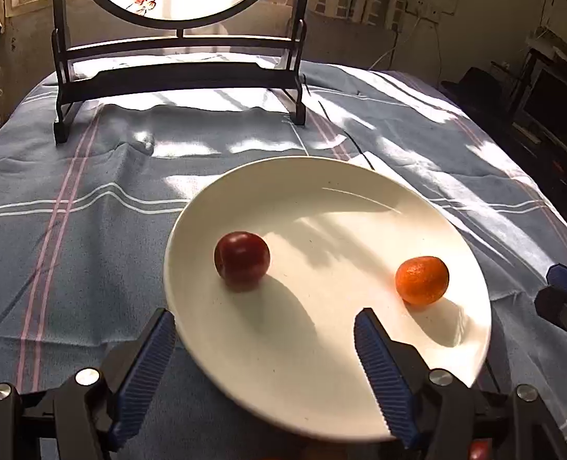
The surface at (x=214, y=243) is more remote from the camera than the surface at (x=110, y=267) by 3.6 cm.
Comparing how far the surface at (x=187, y=445) and the surface at (x=493, y=51) are from the camera, the farther is the surface at (x=493, y=51).
The camera is separated from the surface at (x=494, y=260) by 30.9 cm.
Of the two, the surface at (x=391, y=140) and the surface at (x=337, y=393), the one nearest the camera is the surface at (x=337, y=393).
The actual distance between the surface at (x=214, y=243) and the surface at (x=494, y=260) is close to 30.4 cm.
The surface at (x=391, y=140) and the surface at (x=337, y=393) sit about 39.6 cm from each other.
